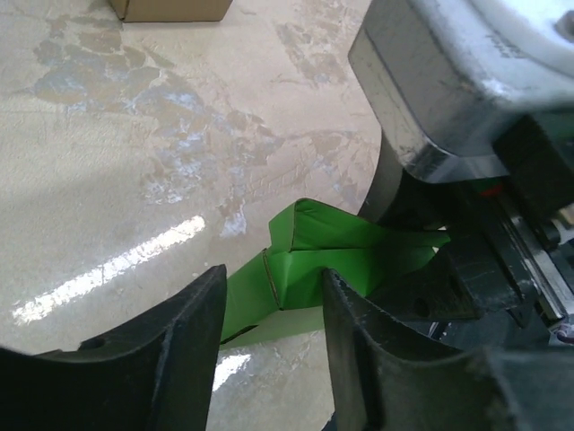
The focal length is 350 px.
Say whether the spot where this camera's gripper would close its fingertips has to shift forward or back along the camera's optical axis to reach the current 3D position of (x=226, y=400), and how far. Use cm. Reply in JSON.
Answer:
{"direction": "forward", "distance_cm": 4.8}

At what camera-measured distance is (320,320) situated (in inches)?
6.90

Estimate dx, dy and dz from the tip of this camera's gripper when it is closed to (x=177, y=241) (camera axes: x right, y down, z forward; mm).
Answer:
(-63, -10, 66)

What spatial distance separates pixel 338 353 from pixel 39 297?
0.151m

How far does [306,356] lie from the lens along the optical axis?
0.766 ft

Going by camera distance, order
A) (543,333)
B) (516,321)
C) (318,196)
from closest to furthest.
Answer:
(318,196) < (516,321) < (543,333)

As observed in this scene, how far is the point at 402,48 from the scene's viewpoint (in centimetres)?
6.6

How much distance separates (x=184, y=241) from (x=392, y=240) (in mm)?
125

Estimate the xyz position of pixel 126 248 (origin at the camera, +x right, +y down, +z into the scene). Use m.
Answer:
(-0.094, 0.017, 0.197)

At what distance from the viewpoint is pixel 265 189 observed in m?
0.268

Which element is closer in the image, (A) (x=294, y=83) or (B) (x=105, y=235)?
(B) (x=105, y=235)

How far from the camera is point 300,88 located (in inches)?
13.30

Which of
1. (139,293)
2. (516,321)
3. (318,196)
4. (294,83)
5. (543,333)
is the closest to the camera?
(139,293)

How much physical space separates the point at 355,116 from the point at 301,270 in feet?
0.892

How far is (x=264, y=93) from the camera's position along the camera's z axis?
30.6 cm

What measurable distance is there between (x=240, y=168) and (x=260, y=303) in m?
0.141

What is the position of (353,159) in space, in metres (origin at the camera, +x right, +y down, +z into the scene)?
(0.060, -0.057, 0.341)

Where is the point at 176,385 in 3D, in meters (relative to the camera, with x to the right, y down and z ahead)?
(-0.028, 0.040, 0.083)

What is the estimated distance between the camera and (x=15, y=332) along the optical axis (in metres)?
0.157

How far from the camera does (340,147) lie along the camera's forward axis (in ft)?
1.103

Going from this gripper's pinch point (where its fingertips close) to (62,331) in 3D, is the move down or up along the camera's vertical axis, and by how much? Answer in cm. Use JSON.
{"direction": "down", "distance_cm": 3.0}

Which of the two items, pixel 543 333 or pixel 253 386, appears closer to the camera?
pixel 253 386

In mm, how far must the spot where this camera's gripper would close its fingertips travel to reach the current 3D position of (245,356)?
88

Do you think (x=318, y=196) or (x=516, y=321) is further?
(x=516, y=321)

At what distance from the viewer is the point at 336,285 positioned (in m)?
0.119

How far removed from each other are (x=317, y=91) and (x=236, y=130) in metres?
0.120
